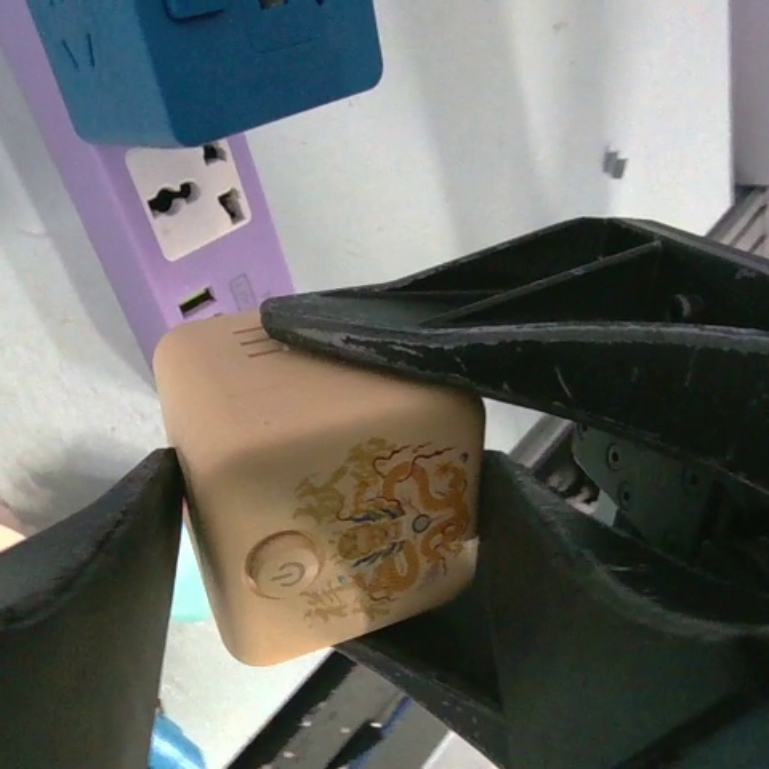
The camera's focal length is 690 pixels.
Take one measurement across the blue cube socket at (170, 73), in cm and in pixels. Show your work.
True span ≈ 7.8 cm
Edge pixels: (56, 73), (380, 73)
Span in pixels = 380 - 56 = 324 px
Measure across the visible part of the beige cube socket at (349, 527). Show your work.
True span ≈ 5.9 cm
Edge pixels: (309, 354), (373, 629)
Span in pixels = √((373 - 309)² + (629 - 354)²) = 282 px
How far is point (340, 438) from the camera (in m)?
0.12
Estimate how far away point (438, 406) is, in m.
0.13
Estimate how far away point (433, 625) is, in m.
0.15
